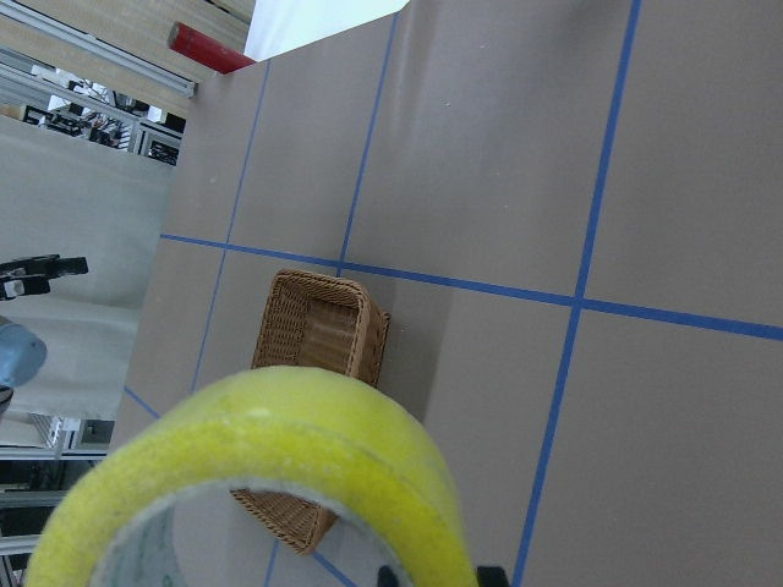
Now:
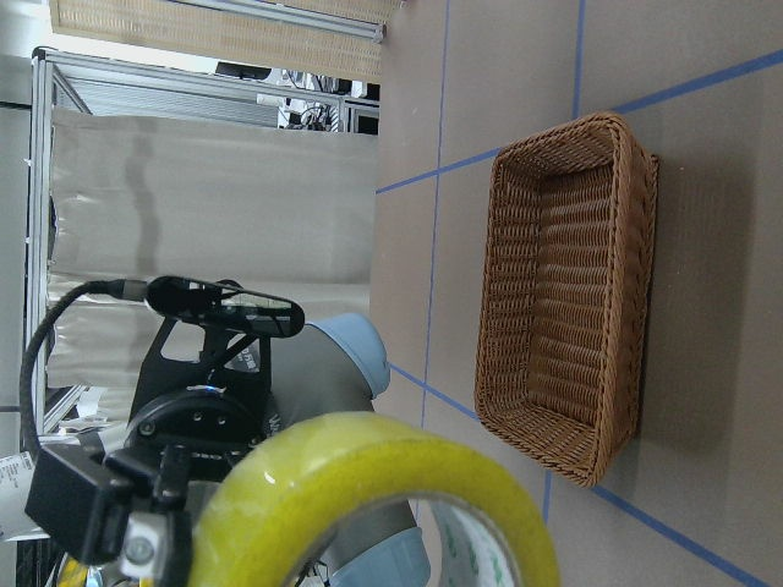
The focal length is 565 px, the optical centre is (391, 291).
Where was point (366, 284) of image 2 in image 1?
[132, 310]
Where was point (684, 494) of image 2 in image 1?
[368, 561]
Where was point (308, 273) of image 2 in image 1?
[67, 289]
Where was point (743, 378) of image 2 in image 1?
hidden
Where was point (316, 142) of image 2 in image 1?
[100, 157]
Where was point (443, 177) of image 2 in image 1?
[229, 253]
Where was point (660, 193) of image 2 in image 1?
[386, 341]
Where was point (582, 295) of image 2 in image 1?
hidden
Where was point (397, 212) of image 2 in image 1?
[179, 264]
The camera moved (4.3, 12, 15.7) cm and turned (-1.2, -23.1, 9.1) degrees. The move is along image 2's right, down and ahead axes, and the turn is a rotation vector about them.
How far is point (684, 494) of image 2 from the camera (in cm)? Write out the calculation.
In image 1: (368, 561)
Lens distortion: small
With the camera's turn undone = (368, 561) rotated by (1.2, 23.1, -9.1) degrees = (651, 550)
Shift in y = 550 − 494 = 56 px
Pixels from centre = 550 − 291 = 259 px
Depth = (focal length × move down − pixels from centre × move ahead) ÷ shift = (565 × 12 − 259 × 15.7) ÷ 56 = (6780 − 4066.3) ÷ 56 = 2713.7 ÷ 56 = 48.5 cm
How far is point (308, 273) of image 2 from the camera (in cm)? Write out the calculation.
In image 1: (67, 289)
Lens distortion: small
With the camera's turn undone = (67, 289) rotated by (1.2, 23.1, -9.1) degrees = (326, 306)
Shift in y = 306 − 273 = 33 px
Pixels from centre = 306 − 291 = 15 px
Depth = (focal length × move down − pixels from centre × move ahead) ÷ shift = (565 × 12 − 15 × 15.7) ÷ 33 = (6780 − 235.5) ÷ 33 = 6544.5 ÷ 33 = 198.3 cm
